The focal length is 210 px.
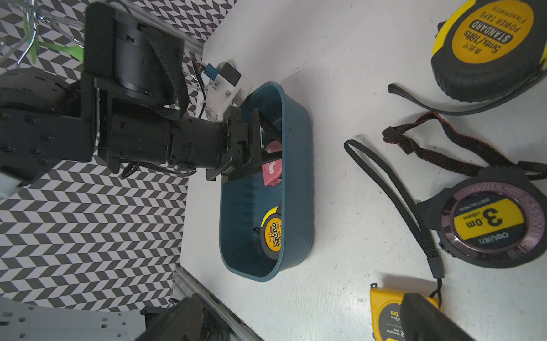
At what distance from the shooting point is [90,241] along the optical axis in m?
0.571

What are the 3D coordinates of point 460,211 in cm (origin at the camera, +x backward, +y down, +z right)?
(-13.2, 2.6, 12.5)

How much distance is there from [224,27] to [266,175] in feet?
1.592

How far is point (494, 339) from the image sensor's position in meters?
0.132

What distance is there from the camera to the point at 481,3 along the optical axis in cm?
14.5

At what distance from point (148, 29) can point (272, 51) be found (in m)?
0.264

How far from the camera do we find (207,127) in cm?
25.2

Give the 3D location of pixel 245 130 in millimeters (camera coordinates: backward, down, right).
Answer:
(-255, -44, -32)

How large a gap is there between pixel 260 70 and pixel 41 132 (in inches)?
13.15

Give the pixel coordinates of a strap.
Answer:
(473, 169)

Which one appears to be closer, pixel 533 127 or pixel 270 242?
pixel 533 127

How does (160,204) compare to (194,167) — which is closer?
(194,167)

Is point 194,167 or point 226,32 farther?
point 226,32

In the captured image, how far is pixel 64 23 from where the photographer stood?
0.559 metres

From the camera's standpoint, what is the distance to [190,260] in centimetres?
57.8

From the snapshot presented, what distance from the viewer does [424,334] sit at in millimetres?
68

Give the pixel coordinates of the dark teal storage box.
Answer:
[296, 188]

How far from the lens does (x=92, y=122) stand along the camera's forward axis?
0.187 m

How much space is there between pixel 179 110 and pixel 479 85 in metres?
0.249
